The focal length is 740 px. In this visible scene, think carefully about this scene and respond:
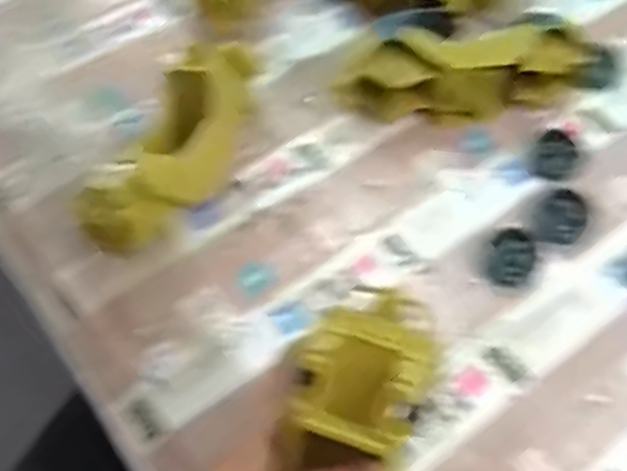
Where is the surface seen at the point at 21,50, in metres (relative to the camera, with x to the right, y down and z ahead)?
(-0.222, -0.139, 0.586)

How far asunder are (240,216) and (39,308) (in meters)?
0.14

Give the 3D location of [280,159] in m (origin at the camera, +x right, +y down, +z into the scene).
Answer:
(-0.022, -0.052, 0.520)

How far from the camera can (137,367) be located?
0.44 meters

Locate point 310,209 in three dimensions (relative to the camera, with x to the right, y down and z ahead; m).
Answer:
(-0.002, -0.017, 0.496)

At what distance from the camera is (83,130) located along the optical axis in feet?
1.77

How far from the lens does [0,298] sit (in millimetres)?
1273

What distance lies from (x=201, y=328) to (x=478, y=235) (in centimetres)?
18.8

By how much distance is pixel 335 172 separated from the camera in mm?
517

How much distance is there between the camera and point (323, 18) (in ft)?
2.00

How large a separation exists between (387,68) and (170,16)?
204 mm

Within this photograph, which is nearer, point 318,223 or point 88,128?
point 318,223

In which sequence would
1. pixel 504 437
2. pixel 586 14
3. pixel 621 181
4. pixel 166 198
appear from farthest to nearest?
1. pixel 586 14
2. pixel 621 181
3. pixel 166 198
4. pixel 504 437

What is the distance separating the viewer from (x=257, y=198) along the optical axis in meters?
0.51

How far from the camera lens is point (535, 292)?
0.46m

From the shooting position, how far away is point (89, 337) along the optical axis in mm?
453

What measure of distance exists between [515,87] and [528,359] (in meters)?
0.20

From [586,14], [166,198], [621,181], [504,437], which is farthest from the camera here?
[586,14]

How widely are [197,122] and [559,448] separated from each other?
0.30 m

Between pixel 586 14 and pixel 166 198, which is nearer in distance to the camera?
pixel 166 198

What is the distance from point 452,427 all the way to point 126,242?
0.716 feet

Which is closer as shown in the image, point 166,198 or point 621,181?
point 166,198

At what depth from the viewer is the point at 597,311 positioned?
45.0cm
